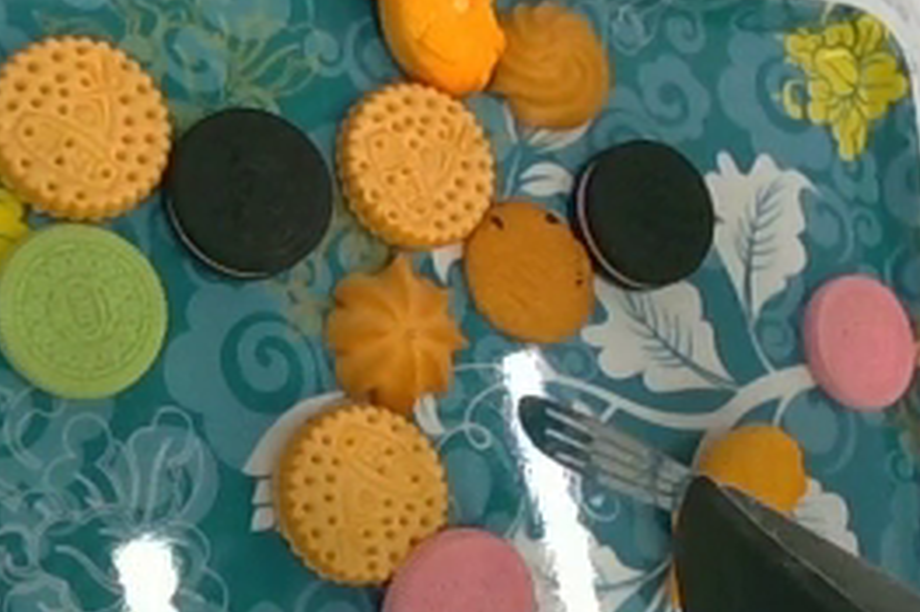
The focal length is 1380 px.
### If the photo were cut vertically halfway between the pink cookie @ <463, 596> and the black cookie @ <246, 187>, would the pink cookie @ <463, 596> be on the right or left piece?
right

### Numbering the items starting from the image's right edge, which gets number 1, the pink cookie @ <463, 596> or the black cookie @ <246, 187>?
the pink cookie

